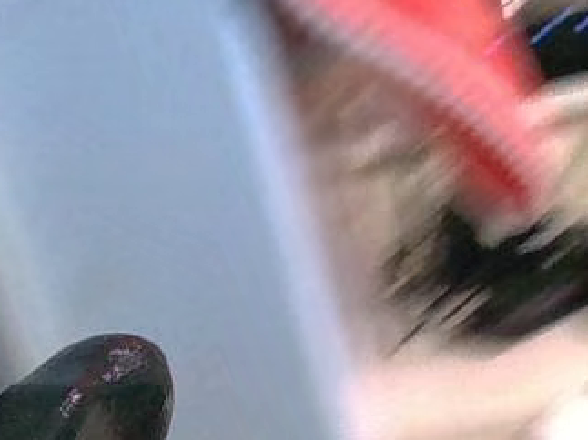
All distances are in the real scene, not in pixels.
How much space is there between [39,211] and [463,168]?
0.736ft

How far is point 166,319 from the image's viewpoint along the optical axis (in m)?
0.34

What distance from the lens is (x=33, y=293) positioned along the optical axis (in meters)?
0.34

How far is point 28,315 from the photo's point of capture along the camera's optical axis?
34.4 cm

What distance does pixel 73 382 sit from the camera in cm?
7.7

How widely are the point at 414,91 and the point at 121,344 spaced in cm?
31.8

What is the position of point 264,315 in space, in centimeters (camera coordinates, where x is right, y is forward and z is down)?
(-1.3, 33.9, 4.5)

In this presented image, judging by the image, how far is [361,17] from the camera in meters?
0.35

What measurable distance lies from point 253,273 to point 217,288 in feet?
0.06

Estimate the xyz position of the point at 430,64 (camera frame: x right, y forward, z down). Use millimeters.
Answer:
(69, 376, -77)

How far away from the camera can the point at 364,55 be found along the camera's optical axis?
365 millimetres

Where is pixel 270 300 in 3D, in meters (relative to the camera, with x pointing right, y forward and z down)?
(-0.011, 0.339, 0.039)

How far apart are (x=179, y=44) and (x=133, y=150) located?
0.05m

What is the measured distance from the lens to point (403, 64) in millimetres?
371

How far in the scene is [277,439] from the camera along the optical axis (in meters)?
0.34

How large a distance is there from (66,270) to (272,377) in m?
0.11

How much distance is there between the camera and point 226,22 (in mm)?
337

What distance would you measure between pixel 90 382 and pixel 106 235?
0.894 feet
